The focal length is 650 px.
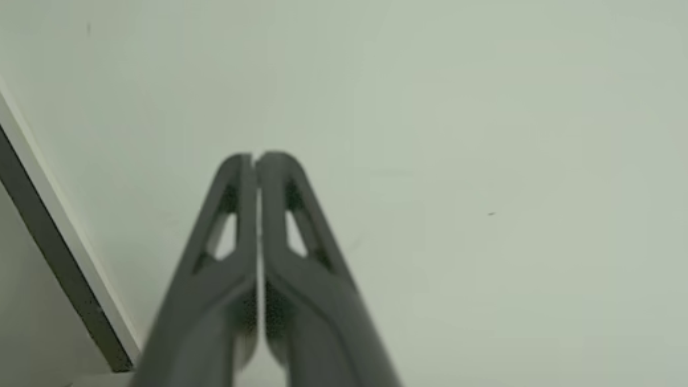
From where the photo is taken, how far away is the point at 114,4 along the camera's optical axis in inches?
25.14

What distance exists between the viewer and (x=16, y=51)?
669 mm

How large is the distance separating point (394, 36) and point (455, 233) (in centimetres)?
28.4

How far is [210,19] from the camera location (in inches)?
25.69

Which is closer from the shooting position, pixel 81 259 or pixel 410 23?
pixel 410 23

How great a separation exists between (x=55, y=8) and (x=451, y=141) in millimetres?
464

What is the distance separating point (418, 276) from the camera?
0.89 metres

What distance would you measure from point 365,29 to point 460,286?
0.40m

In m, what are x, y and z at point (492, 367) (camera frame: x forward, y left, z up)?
(1.005, -0.211, -0.249)

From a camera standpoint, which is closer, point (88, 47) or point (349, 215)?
point (88, 47)

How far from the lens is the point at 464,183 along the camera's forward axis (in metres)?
0.80

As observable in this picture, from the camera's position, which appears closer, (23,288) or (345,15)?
(345,15)

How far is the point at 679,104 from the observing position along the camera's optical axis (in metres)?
0.73

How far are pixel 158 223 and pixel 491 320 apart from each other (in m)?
0.47

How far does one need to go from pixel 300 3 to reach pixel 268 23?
0.04m

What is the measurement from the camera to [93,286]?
0.89 m

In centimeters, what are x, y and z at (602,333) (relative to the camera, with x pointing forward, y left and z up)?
(95.5, -34.6, -18.6)

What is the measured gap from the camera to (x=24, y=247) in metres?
0.83

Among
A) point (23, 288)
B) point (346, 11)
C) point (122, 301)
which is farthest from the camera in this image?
point (122, 301)

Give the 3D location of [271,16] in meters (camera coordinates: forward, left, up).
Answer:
(0.654, 0.074, 0.184)

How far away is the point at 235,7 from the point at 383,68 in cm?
17.1

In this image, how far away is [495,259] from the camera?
872 mm

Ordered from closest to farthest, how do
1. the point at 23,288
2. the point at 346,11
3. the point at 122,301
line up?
the point at 346,11, the point at 23,288, the point at 122,301
